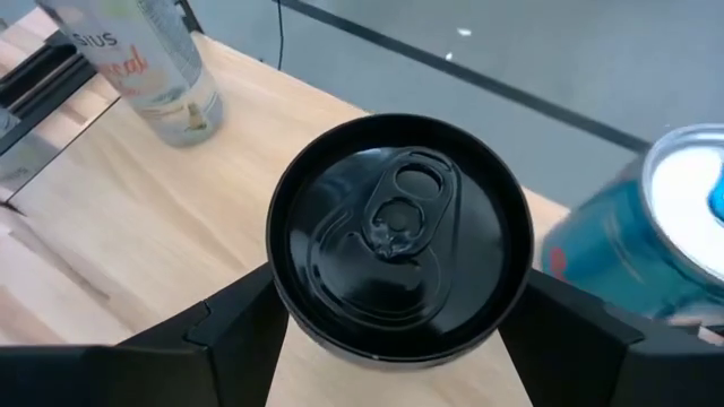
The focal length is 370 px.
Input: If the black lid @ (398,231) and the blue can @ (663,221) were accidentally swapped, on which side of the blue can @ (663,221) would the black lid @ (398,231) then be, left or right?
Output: Right.
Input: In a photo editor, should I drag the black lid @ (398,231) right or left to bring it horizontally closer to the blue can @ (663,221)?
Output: Right.
